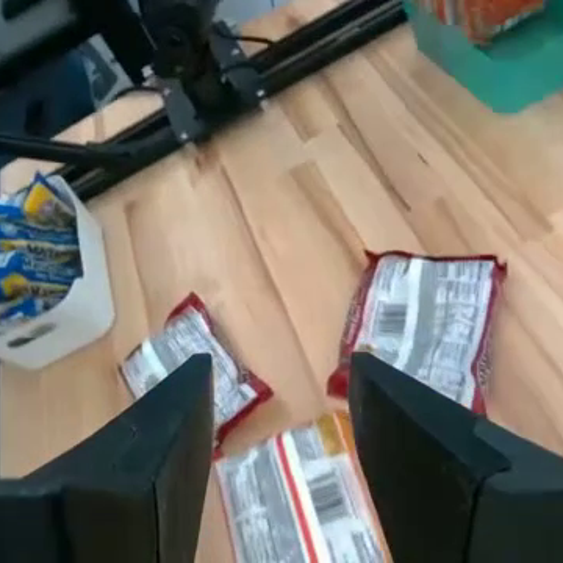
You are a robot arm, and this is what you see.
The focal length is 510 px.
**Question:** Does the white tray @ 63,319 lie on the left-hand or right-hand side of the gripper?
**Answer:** left

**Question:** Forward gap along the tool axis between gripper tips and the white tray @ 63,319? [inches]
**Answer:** ~14.1 inches

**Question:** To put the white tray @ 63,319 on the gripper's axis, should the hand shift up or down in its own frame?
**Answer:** down

